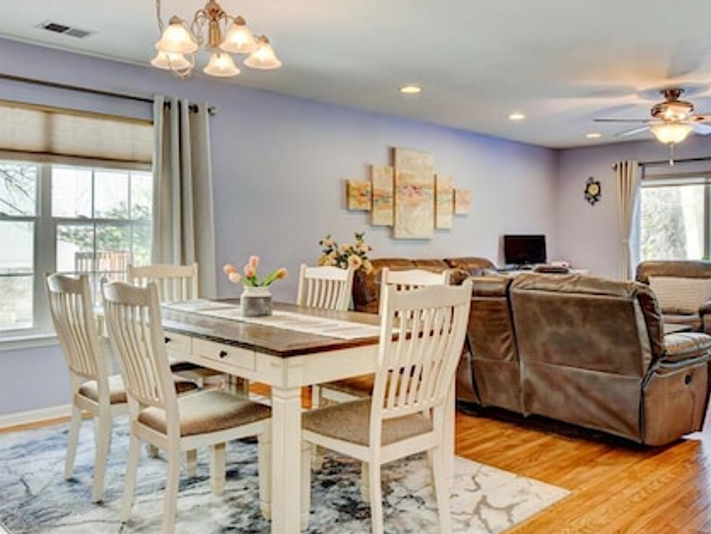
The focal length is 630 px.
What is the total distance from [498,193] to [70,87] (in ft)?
17.2

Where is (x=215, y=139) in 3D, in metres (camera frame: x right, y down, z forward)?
(-1.12, -1.03, 5.03)

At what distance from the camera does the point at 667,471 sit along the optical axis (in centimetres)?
334

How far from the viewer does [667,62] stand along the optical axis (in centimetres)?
437

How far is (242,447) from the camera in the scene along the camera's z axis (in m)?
3.67

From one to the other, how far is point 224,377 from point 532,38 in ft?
9.14

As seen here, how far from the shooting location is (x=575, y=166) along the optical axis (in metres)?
8.73

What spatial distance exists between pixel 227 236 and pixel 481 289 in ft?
7.12

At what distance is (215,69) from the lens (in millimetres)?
3003

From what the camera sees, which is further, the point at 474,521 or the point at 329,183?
the point at 329,183

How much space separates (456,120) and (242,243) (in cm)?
285

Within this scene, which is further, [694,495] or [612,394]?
[612,394]

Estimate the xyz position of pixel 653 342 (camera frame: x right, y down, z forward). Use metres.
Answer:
(1.63, 0.41, 3.47)

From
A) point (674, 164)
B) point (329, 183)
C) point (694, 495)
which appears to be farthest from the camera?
point (674, 164)

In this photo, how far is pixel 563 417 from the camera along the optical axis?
3911 mm

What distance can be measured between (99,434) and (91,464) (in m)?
0.67

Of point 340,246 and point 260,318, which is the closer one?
point 260,318

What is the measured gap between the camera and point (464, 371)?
4.35 metres

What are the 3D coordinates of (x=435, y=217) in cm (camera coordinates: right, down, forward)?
(89, -55, 700)

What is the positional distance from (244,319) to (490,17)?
2.17m

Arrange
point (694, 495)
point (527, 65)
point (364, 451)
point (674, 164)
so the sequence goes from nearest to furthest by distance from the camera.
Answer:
point (364, 451)
point (694, 495)
point (527, 65)
point (674, 164)

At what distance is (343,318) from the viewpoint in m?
3.18

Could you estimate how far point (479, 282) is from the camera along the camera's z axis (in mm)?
4113
